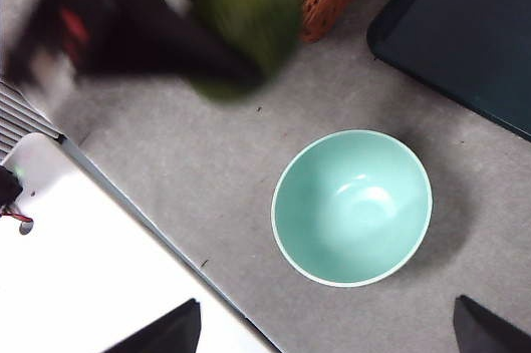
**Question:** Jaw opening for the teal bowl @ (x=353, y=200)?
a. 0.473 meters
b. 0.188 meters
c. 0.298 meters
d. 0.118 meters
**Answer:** d. 0.118 meters

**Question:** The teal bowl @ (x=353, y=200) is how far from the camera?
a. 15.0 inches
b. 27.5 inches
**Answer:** a. 15.0 inches

